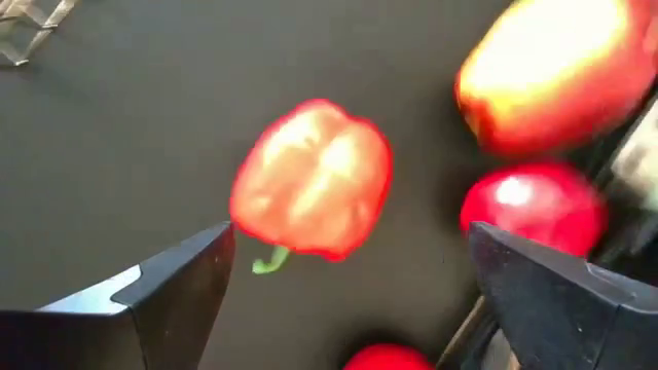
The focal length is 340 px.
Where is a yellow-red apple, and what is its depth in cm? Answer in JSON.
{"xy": [560, 71], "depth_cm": 16.3}
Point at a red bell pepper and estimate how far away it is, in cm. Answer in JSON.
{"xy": [313, 190], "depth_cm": 15.0}
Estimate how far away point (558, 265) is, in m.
0.07
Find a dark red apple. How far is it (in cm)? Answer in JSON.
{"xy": [529, 206], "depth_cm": 18.8}
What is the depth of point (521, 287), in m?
0.08
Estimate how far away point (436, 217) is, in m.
0.24
